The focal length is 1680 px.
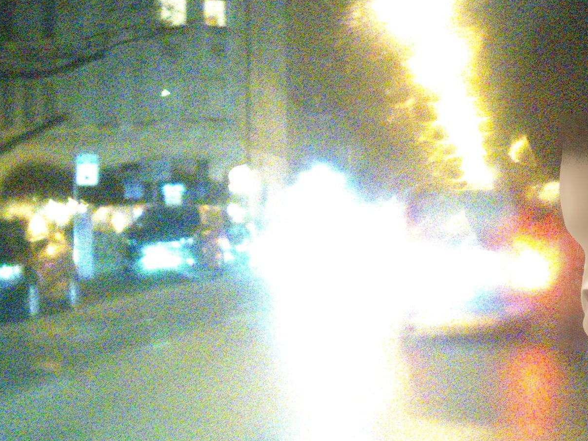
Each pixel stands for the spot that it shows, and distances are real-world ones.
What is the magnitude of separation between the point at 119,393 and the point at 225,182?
50.2 metres

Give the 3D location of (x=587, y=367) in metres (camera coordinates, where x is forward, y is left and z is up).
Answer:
(17.49, -3.04, -1.51)

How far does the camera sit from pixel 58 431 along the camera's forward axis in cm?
1205

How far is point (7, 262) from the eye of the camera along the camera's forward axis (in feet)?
82.1

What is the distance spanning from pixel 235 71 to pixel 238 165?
3.74 metres

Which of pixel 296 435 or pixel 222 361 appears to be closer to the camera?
pixel 296 435

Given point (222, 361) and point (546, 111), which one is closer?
point (222, 361)

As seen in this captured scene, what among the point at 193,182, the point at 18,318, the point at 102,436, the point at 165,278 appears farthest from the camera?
the point at 193,182

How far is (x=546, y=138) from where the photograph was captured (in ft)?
167

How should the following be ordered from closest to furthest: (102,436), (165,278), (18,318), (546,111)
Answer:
(102,436)
(18,318)
(165,278)
(546,111)

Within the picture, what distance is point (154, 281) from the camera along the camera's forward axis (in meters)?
40.3

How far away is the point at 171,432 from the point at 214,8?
55651 mm

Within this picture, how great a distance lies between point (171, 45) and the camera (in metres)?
66.7

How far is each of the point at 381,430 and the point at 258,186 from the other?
5629 cm

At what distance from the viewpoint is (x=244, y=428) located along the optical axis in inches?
488

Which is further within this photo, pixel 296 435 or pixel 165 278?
pixel 165 278

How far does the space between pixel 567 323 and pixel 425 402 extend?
7.54 meters

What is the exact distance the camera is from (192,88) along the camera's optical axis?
66.9 meters

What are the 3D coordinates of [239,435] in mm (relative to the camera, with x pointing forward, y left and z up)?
(12041, 391, -1535)

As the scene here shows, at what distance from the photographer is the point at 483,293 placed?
21338mm

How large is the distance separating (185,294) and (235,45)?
93.1ft

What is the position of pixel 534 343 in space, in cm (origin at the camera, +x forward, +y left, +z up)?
(2116, -302, -154)

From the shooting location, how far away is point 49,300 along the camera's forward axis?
83.1 feet
